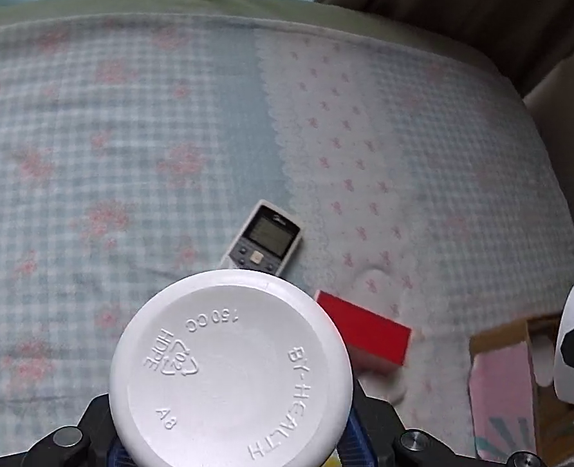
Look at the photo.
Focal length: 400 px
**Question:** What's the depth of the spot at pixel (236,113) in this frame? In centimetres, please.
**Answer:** 46.3 cm

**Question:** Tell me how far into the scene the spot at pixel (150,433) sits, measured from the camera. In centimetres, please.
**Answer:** 7.1 cm

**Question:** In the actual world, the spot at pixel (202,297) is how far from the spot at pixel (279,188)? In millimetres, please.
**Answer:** 362 mm

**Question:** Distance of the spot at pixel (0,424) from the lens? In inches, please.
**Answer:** 10.2 in

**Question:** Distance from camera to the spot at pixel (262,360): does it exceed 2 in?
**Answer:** Yes

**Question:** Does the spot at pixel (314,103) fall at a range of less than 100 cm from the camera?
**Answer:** Yes

